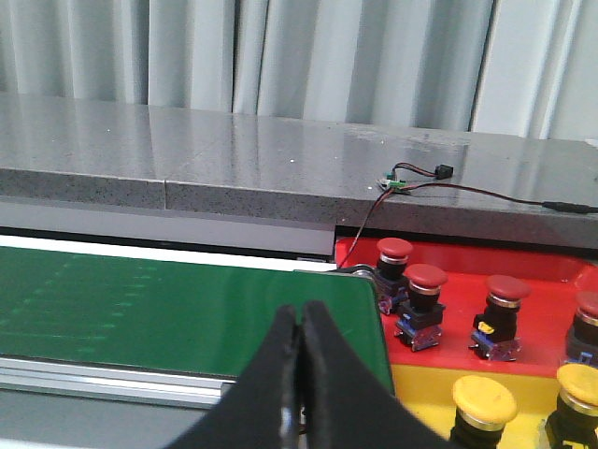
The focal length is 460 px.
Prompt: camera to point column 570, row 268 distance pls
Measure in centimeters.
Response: 58.8 cm

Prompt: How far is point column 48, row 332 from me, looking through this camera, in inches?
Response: 12.7 in

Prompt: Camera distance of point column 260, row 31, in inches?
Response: 45.9 in

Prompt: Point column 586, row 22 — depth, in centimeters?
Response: 106.4 cm

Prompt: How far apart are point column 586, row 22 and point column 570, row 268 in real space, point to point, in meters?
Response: 0.766 m

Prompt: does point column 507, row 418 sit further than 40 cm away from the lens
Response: nope

